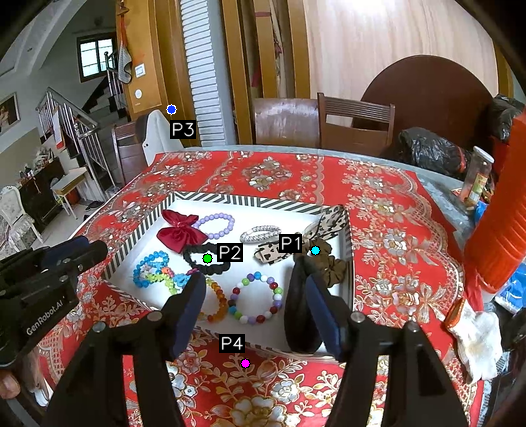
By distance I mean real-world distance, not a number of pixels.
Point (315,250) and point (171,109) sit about 122.1 cm from each other.
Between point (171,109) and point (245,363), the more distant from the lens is point (171,109).
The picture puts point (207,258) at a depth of 29.3 cm.
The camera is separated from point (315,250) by 25.6 cm.
